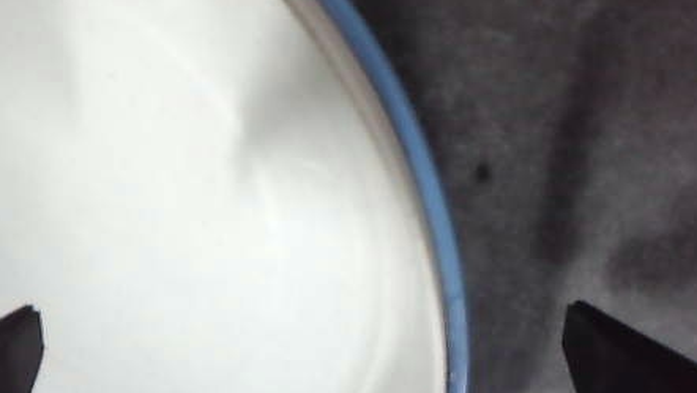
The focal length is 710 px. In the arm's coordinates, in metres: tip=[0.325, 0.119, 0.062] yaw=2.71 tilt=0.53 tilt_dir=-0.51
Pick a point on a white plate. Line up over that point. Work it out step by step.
White plate: at (78, 98)
Going straight down, the gripper lands at: (373, 264)
Offset right in the picture ~ -0.078 m
Offset up in the picture ~ 0.025 m
Picture right, in the arm's axes = (cos(yaw), sin(yaw)) = (cos(2.71), sin(2.71)) = (-0.908, 0.418)
Picture up, in the arm's axes = (-sin(yaw), cos(yaw)) = (-0.418, -0.908)
Move = offset right * picture right + offset up * picture up = -0.078 * (-0.908, 0.418) + 0.025 * (-0.418, -0.908) = (0.060, -0.055) m
Target = tip + move = (0.325, 0.119) + (0.060, -0.055) = (0.385, 0.064) m
Length of the move = sqrt(0.060**2 + (-0.055)**2) = 0.081 m
Lined up before moving (within 0.02 m)? 0.081 >= 0.02, so no
